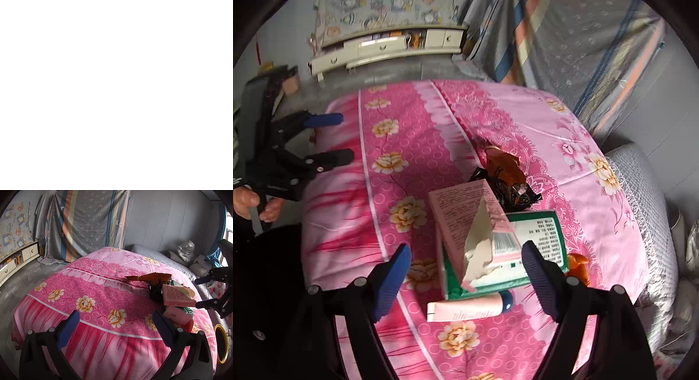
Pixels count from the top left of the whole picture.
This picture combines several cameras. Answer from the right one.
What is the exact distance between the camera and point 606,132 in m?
1.00

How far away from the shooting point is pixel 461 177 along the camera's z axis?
0.27 metres

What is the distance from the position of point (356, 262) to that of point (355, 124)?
25.3 cm

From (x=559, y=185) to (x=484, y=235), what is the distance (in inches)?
9.41

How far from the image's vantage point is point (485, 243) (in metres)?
0.14

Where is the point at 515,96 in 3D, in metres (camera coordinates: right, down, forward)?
(0.140, -0.288, 0.432)

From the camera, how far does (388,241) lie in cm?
20.3

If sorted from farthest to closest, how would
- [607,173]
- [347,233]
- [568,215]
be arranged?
[607,173] > [568,215] > [347,233]

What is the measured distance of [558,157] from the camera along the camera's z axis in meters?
0.35

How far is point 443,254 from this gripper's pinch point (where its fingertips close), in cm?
4.8

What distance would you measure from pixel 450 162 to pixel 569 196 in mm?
233

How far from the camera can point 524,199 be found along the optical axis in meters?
0.23

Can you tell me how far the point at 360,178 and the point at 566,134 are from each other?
476 millimetres

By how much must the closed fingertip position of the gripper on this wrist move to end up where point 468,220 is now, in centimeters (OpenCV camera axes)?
(0.1, -1.7, 3.0)

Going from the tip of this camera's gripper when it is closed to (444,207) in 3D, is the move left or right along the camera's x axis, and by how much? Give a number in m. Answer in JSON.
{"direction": "left", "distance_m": 0.022}

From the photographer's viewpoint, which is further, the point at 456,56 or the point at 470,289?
the point at 456,56

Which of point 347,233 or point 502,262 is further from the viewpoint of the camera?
point 347,233

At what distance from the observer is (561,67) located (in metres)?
0.96

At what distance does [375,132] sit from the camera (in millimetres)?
273

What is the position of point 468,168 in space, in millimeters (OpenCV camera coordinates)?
(4, -48, 282)

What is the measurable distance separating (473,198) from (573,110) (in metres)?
1.39

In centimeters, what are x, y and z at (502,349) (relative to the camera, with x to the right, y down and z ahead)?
(4.7, 19.3, 16.5)

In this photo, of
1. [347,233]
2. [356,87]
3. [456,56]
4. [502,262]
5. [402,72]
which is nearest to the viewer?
[502,262]

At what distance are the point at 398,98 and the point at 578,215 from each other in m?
0.44

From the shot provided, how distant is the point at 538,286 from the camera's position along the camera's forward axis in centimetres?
8.5

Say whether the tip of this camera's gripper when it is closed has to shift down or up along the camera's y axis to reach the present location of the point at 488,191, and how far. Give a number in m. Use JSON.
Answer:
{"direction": "up", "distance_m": 0.044}

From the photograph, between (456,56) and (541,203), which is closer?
(541,203)
